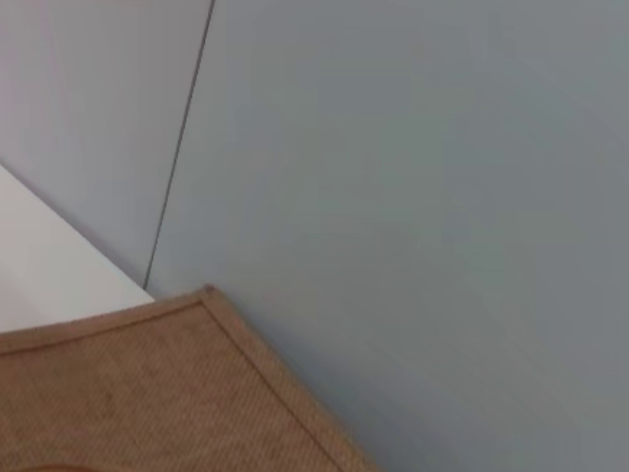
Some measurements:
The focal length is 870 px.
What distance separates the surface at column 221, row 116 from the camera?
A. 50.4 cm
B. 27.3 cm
A. 50.4 cm
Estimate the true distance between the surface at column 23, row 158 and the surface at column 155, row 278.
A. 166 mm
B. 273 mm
A. 166 mm
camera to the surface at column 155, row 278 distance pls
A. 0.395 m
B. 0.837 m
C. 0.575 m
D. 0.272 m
C. 0.575 m
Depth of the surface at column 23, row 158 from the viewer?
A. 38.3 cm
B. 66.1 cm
B. 66.1 cm
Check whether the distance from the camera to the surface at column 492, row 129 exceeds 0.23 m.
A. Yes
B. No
A. Yes
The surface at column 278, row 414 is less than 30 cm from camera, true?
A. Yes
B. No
B. No
